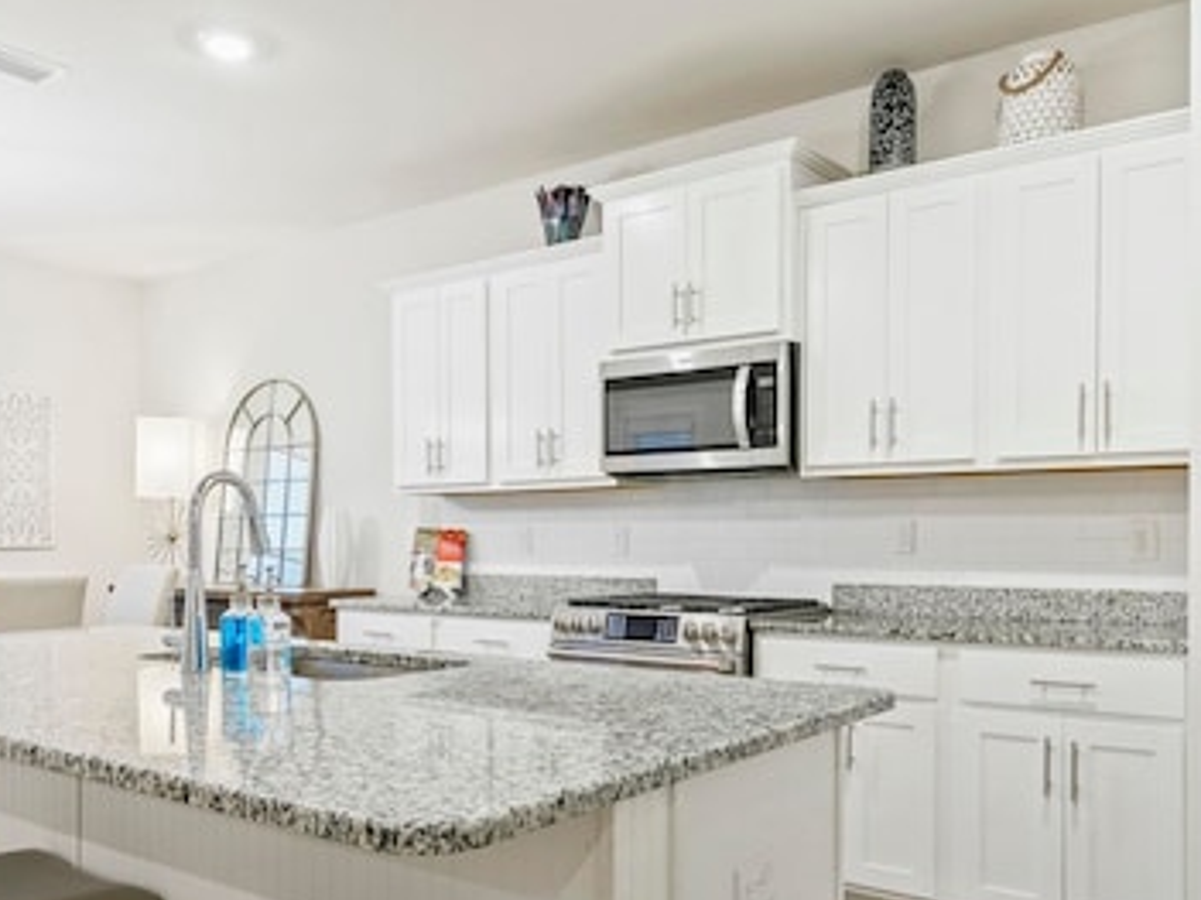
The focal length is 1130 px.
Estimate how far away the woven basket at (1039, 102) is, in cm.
322.1
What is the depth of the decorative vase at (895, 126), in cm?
356.6
